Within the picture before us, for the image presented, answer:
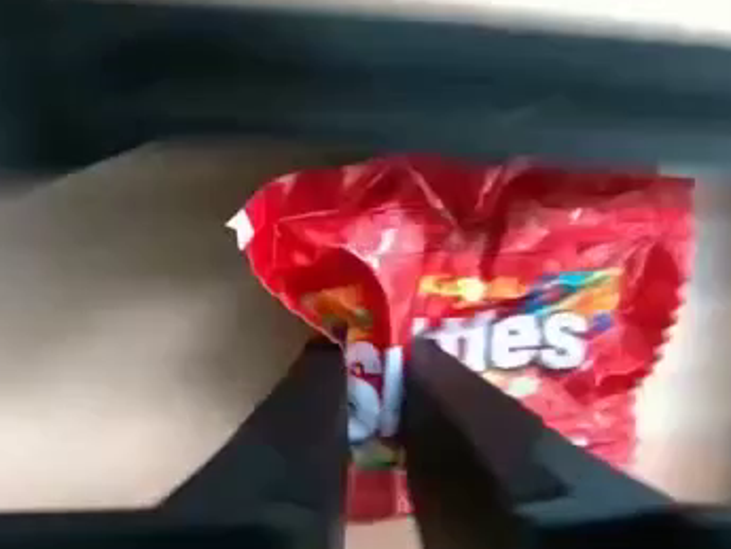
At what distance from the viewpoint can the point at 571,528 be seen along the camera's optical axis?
0.053m

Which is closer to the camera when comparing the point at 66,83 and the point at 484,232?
the point at 66,83

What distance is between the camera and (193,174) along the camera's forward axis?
0.353 ft

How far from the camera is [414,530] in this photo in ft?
0.444

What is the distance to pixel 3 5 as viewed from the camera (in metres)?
0.083

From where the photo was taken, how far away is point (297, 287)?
0.326ft

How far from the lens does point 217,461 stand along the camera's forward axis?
67 millimetres

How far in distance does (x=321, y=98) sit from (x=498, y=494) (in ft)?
0.183

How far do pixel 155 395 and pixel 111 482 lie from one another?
17 millimetres

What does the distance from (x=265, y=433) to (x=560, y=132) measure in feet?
0.204

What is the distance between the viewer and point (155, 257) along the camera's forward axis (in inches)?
4.31

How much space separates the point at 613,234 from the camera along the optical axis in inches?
4.50

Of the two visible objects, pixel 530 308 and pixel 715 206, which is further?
pixel 715 206

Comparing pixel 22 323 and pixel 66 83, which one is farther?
pixel 22 323

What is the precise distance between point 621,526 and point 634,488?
21mm

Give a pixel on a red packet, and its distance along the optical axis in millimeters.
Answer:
(507, 327), 114 millimeters

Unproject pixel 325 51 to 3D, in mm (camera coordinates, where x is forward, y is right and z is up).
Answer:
(92, -6, 30)

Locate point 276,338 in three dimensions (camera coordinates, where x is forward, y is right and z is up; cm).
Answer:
(11.9, -1.6, -1.1)
